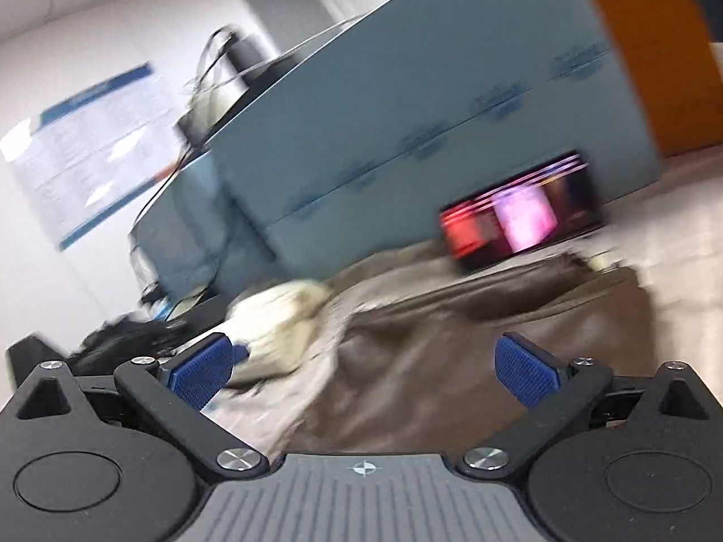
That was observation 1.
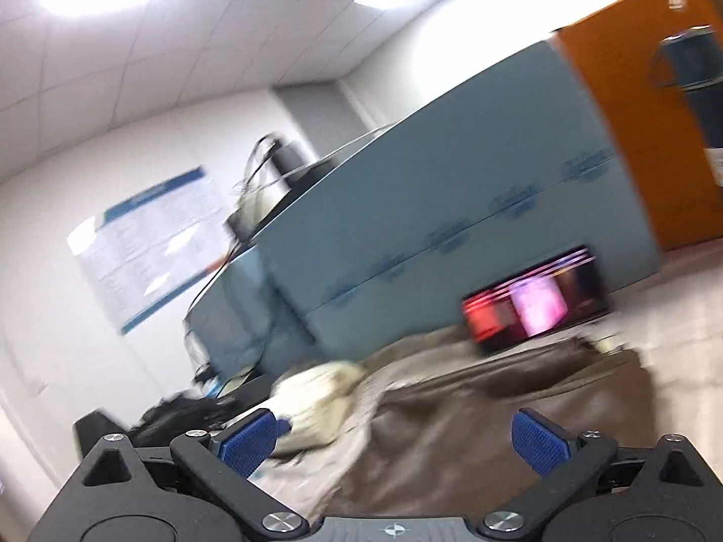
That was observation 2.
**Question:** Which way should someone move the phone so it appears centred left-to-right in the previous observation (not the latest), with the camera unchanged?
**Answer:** Left

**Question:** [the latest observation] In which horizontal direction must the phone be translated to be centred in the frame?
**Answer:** Left

